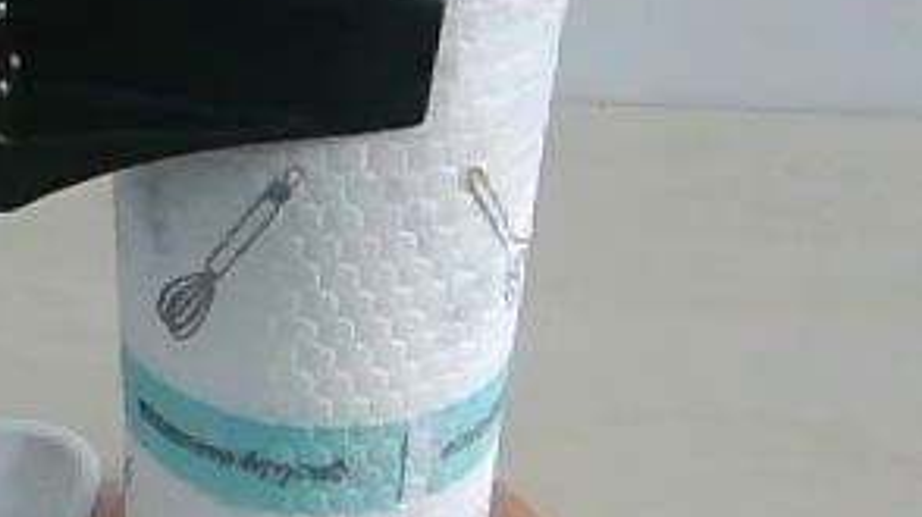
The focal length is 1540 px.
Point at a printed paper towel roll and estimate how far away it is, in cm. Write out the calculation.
Pixel: (321, 292)
Opposite edges: (120, 261), (525, 261)
Apparent size = 525 - 120 = 405 px
Actual size: about 7.2 cm
Distance from the camera = focal length * actual size / apparent size = 1540 * 7.2 / 405 = 27.4 cm
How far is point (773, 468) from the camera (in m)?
0.444
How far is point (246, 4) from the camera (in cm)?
21.7
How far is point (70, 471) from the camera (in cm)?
43.9
